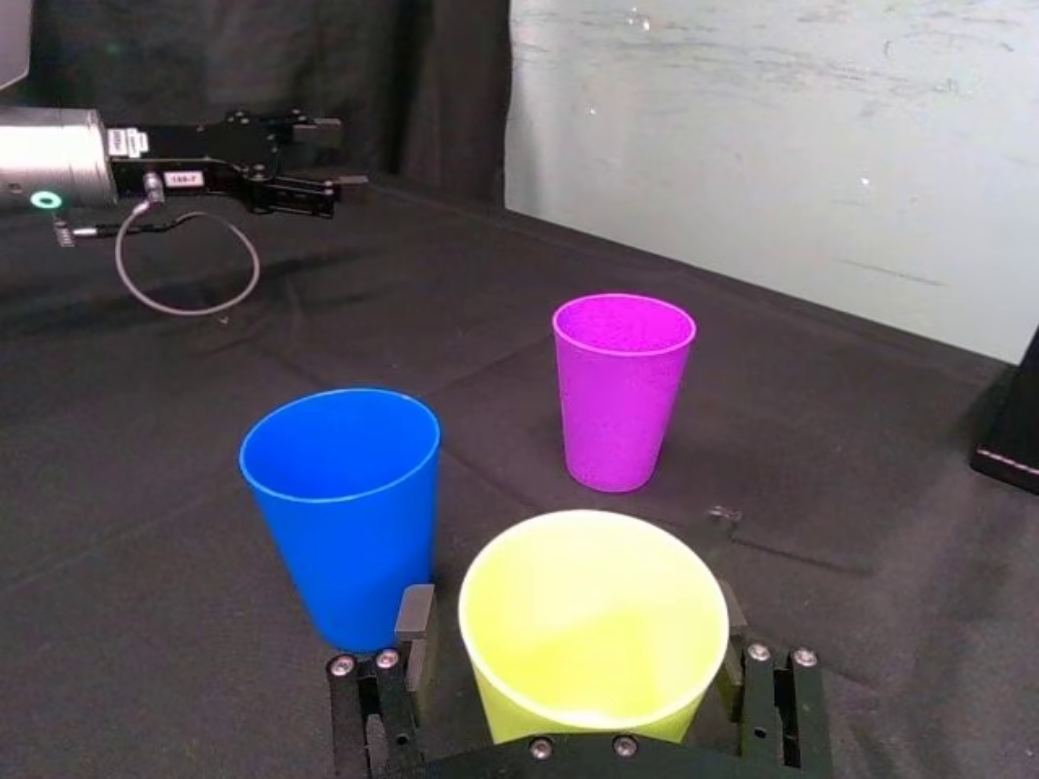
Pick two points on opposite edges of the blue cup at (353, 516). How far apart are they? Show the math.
Physical size ≈ 5.4 cm
Opposite edges: (281, 551), (435, 479)
Apparent size = √((435 - 281)² + (551 - 479)²) = 170 px
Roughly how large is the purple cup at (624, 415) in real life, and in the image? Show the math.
Physical size ≈ 9.6 cm
Opposite edges: (624, 294), (624, 490)
Apparent size = 490 - 294 = 196 px
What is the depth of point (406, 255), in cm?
59.2
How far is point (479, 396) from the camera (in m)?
0.39
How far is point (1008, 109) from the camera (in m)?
0.57
